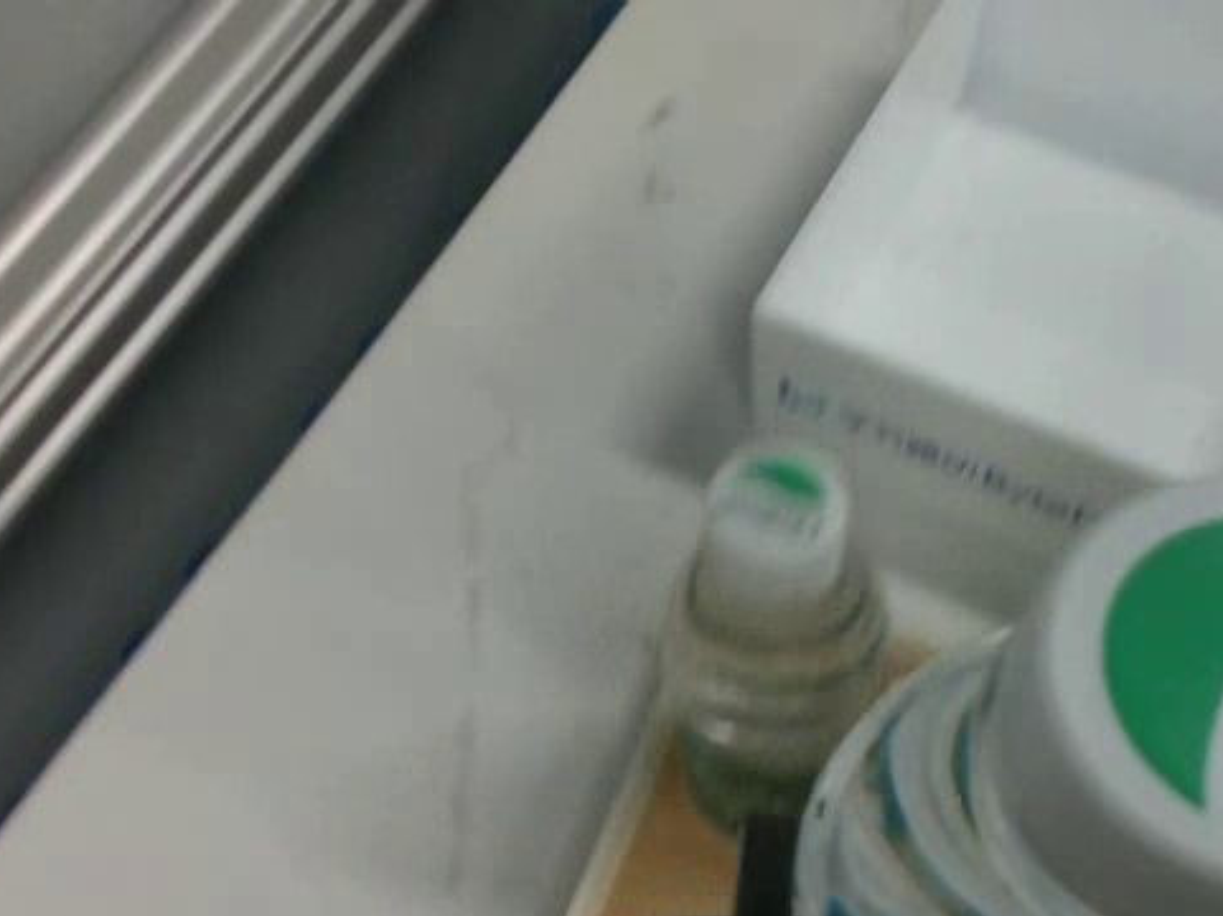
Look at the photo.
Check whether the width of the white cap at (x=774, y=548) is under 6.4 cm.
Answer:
yes
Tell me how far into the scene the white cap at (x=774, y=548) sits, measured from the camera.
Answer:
Estimated at 0.335 m.
